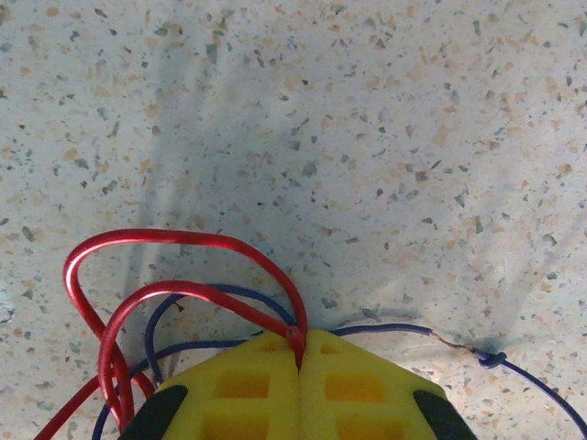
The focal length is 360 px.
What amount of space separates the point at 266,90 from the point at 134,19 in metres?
0.034

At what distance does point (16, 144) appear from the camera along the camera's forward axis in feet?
0.268

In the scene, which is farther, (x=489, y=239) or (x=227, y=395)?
(x=489, y=239)

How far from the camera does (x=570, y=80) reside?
0.093 meters

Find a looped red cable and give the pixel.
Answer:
[166,236]

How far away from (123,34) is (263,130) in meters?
0.038

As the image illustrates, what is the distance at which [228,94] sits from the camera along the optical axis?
0.278 ft

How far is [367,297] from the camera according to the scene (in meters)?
0.095

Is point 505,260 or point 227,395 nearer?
point 227,395

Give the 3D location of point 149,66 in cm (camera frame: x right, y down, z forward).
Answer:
(-3.4, -3.6, 8.2)

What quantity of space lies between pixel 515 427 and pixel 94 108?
0.474ft

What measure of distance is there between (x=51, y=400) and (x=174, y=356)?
33mm

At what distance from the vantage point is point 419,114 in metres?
0.090

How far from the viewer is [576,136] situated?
0.311ft

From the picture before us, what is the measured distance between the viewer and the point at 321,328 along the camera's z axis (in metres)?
0.095

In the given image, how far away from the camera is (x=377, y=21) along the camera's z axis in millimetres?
86

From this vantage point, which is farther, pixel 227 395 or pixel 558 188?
pixel 558 188

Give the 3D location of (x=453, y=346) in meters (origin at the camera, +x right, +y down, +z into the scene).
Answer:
(0.045, 0.036, 0.100)
